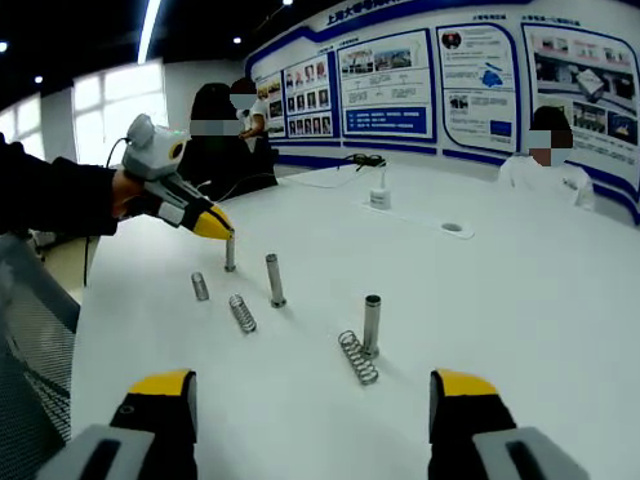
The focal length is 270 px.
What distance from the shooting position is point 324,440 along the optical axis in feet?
0.458

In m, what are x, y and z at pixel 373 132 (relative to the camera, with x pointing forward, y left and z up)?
(2.596, -0.548, 1.100)

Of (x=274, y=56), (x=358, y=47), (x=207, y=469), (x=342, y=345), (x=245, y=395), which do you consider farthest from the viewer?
(x=274, y=56)

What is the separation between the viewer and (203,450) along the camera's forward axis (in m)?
0.127

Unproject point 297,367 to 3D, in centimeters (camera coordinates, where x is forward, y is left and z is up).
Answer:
(20.2, 1.8, -10.2)

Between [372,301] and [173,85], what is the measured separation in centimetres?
500.2

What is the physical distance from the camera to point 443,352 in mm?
201

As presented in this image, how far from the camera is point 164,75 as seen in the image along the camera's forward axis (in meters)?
3.411

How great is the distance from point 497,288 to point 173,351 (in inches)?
14.20

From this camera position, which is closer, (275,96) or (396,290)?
(396,290)

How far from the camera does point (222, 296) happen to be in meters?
0.301

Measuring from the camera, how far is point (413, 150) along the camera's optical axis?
2.312m

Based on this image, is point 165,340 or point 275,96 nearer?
point 165,340

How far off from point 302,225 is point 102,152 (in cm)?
455.0

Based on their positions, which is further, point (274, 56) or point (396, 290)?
point (274, 56)

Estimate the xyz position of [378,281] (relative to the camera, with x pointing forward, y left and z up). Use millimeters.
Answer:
(313, -69, -49)

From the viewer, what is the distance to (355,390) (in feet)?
0.582

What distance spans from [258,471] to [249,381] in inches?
3.10

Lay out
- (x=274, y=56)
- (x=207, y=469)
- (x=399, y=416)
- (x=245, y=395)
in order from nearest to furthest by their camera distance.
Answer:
(x=207, y=469) < (x=399, y=416) < (x=245, y=395) < (x=274, y=56)

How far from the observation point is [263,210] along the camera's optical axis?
60.4 cm

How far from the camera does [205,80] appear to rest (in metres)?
3.932

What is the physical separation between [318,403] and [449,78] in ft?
7.735

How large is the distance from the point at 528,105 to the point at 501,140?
372mm
